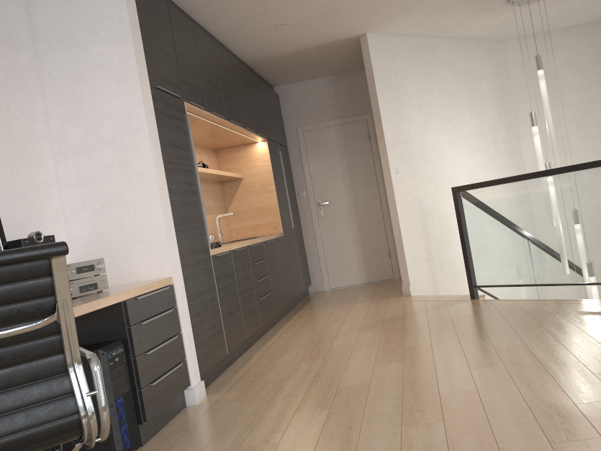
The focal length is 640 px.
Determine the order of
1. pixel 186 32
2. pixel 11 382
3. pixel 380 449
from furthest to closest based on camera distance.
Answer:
pixel 186 32 → pixel 380 449 → pixel 11 382

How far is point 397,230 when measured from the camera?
648 cm

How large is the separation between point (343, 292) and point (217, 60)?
339 cm

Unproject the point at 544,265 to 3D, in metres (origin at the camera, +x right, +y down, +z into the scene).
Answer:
(1.92, 0.31, 4.95)

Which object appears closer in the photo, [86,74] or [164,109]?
[86,74]

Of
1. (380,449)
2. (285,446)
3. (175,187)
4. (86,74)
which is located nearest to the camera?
(380,449)

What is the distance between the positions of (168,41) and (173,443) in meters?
2.62

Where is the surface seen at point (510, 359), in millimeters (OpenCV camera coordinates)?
(1141, 729, 3434)

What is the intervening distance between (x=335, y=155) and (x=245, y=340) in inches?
143

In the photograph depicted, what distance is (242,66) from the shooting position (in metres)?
6.42

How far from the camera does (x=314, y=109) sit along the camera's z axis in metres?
8.15

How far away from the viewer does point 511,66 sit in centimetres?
772

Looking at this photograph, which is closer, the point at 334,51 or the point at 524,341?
the point at 524,341

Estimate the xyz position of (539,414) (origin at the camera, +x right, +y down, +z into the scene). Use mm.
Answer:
(967, 765, 2559)

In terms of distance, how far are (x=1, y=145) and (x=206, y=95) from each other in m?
1.94

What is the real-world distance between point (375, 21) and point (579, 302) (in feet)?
10.5

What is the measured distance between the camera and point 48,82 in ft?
12.5

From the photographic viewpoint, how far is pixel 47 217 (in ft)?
12.0

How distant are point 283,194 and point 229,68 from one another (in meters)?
1.93

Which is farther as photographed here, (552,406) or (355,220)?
(355,220)

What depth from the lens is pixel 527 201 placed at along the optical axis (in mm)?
4986

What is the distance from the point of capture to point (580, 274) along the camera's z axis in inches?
186

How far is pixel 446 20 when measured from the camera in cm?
643
